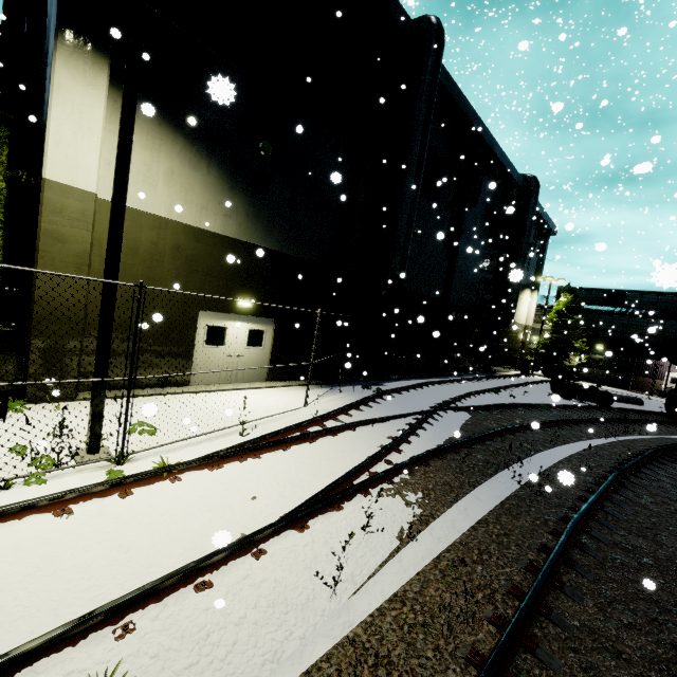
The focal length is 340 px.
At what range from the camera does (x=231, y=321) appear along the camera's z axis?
38.5 feet

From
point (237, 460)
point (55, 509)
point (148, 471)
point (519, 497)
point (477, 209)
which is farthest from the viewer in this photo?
point (477, 209)

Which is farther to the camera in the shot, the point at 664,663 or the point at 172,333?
the point at 172,333

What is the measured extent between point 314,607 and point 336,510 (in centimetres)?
161

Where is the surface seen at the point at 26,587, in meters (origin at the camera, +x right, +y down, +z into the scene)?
(-2.91, 2.33, 3.16)

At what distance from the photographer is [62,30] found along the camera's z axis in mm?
7164

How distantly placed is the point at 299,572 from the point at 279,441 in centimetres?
327

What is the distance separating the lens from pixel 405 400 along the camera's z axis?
43.0ft

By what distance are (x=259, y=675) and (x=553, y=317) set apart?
3972 centimetres

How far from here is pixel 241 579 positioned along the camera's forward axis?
143 inches

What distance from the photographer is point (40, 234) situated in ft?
24.4

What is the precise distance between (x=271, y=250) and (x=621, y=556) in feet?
38.9

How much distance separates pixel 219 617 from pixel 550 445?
11059 mm

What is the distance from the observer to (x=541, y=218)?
32.3m

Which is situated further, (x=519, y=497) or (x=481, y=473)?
(x=481, y=473)

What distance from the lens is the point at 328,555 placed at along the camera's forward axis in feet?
13.9

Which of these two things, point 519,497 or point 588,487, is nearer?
point 519,497

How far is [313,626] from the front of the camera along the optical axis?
3359 mm

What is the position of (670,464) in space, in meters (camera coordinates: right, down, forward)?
(10.26, 3.91, 10.48)

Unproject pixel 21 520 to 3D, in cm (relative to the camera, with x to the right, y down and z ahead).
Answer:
(-370, 213, 395)

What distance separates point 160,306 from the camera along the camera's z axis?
9.91m

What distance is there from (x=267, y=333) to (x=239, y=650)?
34.5 ft

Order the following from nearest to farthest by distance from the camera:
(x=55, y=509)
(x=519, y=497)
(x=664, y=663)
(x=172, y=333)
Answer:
(x=664, y=663), (x=55, y=509), (x=519, y=497), (x=172, y=333)
